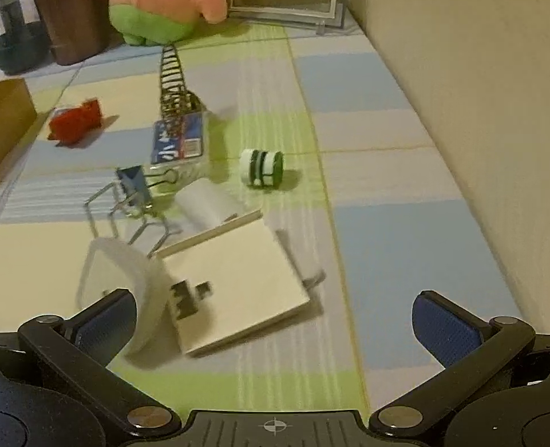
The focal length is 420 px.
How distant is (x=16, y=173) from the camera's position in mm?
433

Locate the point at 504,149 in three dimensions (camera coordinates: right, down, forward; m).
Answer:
(0.166, -0.051, 0.275)

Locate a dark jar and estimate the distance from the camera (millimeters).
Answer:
(9,30), 601 millimeters

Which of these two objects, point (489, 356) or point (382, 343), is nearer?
point (489, 356)

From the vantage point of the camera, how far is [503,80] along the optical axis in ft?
0.846

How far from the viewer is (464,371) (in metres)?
0.070

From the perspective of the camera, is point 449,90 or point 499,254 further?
point 449,90

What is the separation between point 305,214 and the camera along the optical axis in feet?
1.146

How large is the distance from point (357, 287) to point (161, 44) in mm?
529

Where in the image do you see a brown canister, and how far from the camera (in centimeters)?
[66, 7], 57.4 centimeters

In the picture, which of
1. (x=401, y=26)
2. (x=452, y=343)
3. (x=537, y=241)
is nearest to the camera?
(x=452, y=343)

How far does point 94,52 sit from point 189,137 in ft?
1.314

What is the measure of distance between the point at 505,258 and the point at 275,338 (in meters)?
0.180

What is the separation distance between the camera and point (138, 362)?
0.266 metres

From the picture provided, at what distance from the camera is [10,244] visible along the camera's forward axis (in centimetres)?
35.5

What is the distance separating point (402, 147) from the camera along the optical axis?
0.399 metres

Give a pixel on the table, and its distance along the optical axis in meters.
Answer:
(390, 173), 0.376 meters

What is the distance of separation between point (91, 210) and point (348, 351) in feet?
0.862

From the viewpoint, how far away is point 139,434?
5.4cm

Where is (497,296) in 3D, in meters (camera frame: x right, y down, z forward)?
(0.158, 0.054, 0.274)
